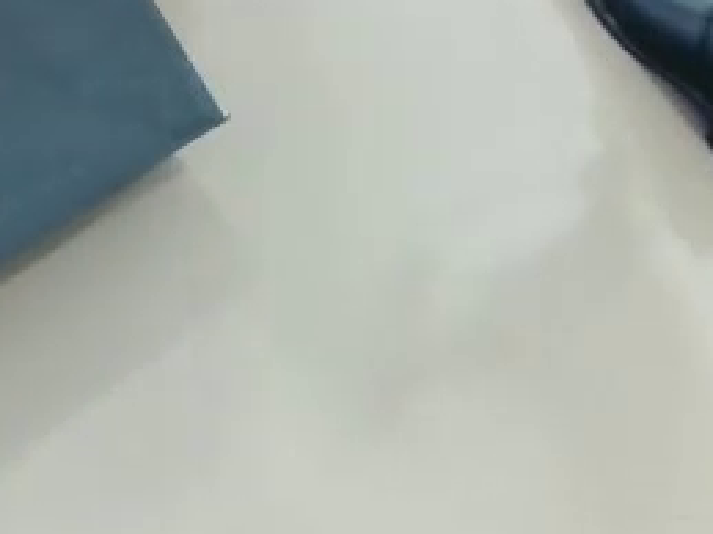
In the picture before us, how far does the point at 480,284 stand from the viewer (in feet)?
1.860

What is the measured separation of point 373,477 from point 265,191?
159 millimetres

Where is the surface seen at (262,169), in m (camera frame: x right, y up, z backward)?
(-0.049, 0.052, -0.530)

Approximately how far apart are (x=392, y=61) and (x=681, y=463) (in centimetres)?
30.1

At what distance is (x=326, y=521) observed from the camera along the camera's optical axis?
468 millimetres

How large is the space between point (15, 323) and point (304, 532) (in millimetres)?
167

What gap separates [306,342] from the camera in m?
0.502

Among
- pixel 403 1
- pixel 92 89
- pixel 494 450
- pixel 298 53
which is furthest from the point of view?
pixel 403 1

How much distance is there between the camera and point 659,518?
22.24 inches

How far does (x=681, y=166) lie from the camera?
0.693 metres

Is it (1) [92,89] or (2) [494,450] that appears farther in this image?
(2) [494,450]

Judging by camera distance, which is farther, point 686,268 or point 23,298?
point 686,268

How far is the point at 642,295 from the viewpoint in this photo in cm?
62.5

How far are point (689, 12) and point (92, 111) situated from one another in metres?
0.448

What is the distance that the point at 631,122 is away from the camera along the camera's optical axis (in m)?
0.686

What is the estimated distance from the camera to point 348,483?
482mm

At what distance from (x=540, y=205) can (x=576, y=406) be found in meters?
0.126

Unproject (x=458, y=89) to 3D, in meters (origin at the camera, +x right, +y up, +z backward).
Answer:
(0.065, 0.111, -0.620)

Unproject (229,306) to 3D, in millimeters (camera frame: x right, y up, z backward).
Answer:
(-62, -19, -490)

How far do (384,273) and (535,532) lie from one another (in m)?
0.161

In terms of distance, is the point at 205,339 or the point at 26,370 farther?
the point at 205,339

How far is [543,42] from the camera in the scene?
2.217ft

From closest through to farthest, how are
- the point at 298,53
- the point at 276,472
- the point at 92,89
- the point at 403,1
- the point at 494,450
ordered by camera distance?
1. the point at 92,89
2. the point at 276,472
3. the point at 494,450
4. the point at 298,53
5. the point at 403,1
